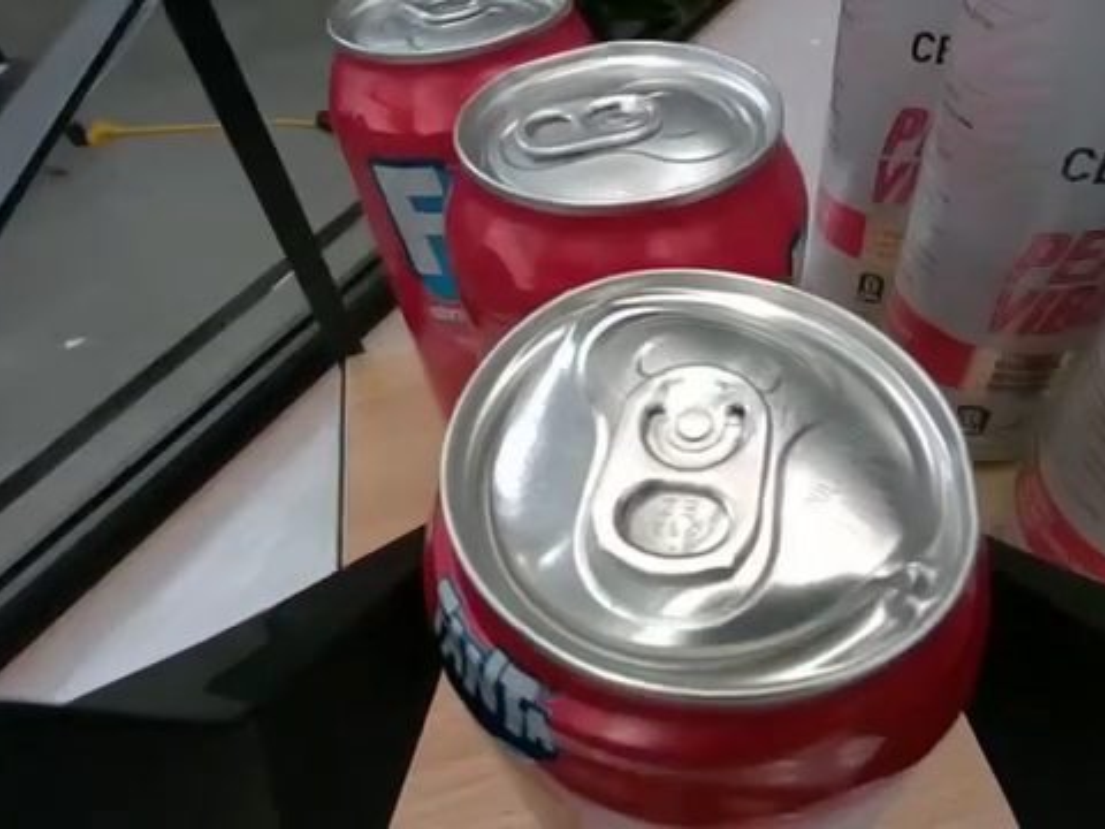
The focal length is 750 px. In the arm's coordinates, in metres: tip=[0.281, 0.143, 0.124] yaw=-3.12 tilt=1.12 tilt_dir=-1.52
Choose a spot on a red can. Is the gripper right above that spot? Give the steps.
Red can: pixel (705, 574)
Going straight down, the gripper lands at: (683, 551)
Error right in the image ≈ 0.000 m
Error up in the image ≈ -0.025 m
Image right, in the arm's axes = (cos(yaw), sin(yaw)) = (cos(-3.12), sin(-3.12)) = (-1.000, -0.022)
Image up, in the arm's axes = (-sin(yaw), cos(yaw)) = (0.022, -1.000)
Move = error right * image right + error up * image up = 0.000 * (-1.000, -0.022) + (-0.025) * (0.022, -1.000) = (-0.001, 0.025) m
New position = tip + move = (0.281, 0.143) + (-0.001, 0.025) = (0.280, 0.168) m
Distance to move = sqrt((-0.001)^2 + 0.025^2) = 0.025 m
Lined up (within 0.02 m)? 0.025 >= 0.02, so no
